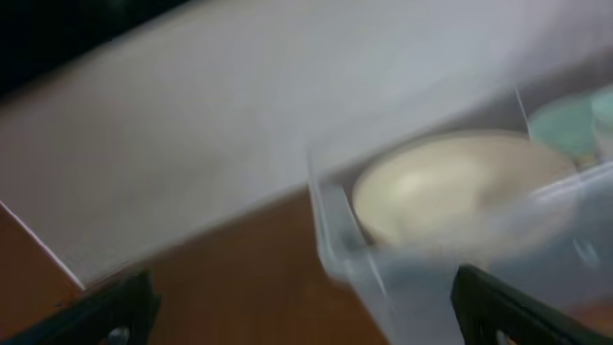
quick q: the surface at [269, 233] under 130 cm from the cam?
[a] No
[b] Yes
b
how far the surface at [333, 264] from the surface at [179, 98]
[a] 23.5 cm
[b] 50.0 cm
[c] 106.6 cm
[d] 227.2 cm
b
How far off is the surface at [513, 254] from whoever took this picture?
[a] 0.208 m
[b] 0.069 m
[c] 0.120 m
a
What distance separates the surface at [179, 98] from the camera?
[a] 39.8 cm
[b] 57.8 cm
b
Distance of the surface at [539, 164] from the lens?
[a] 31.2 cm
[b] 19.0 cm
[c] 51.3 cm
a
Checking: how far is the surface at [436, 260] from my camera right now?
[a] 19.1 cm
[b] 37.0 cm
a
